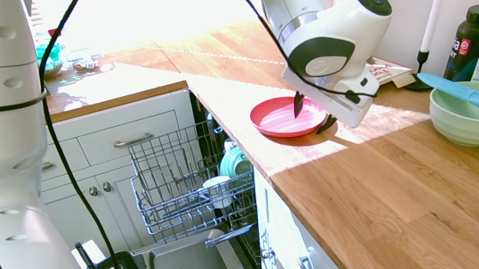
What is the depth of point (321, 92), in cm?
70.1
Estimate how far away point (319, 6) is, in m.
0.539
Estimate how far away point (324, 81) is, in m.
0.643
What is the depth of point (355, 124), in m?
0.699
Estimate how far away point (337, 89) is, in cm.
64.1
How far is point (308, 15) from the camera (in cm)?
52.4
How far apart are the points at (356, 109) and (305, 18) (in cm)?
22.2
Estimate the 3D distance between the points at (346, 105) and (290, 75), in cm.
14.0
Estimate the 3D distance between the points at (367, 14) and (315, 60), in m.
0.096
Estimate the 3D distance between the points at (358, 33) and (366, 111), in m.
0.180
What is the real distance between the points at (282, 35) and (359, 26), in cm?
12.0
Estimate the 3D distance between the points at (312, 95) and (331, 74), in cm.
10.7
